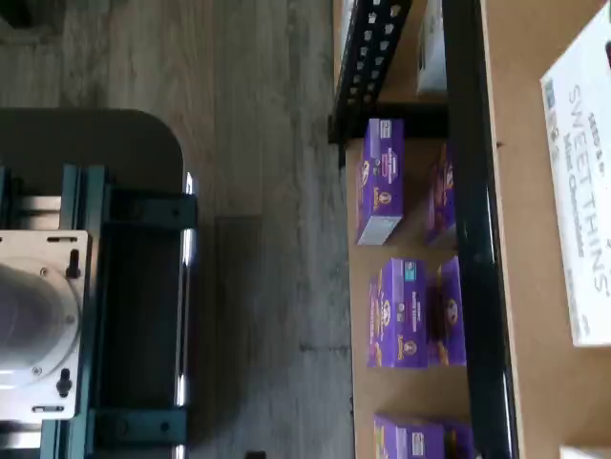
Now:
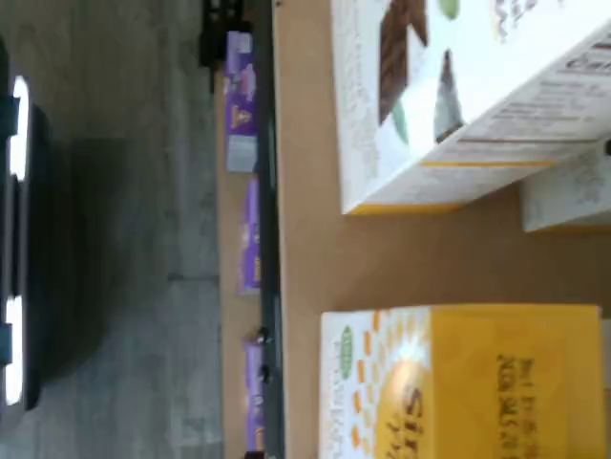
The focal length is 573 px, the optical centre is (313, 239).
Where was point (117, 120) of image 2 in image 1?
[254, 198]
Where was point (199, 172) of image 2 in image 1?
[328, 245]
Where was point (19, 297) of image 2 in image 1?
[183, 376]
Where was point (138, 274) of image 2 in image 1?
[273, 344]
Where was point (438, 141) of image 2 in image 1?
out of view
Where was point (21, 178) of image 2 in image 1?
[187, 264]
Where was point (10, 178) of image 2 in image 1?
[182, 267]
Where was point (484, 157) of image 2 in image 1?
out of view
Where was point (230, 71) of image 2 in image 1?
[371, 157]
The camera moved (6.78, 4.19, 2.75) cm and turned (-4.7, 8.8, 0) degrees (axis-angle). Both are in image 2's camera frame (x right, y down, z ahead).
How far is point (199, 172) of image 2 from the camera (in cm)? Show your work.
Same point in image 1: (328, 245)
Lens distortion: small
With the camera's turn undone = (328, 245) rotated by (4.7, -8.8, 0) degrees = (239, 198)
Disparity in x = 239 − 199 = 40 px
Pixels from centre = 239 − 313 = -74 px
Depth = (focal length × move right − pixels from centre × move ahead) / disparity = (573 × 6.78 − (-74) × 2.75) / 40 = (3884.94 − (-203.5)) / 40 = 4088.44 / 40 = 102.2 cm
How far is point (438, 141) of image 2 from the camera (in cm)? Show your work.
Same point in image 1: out of view, so can't triangulate
Estimated depth ≈ 16.3 cm
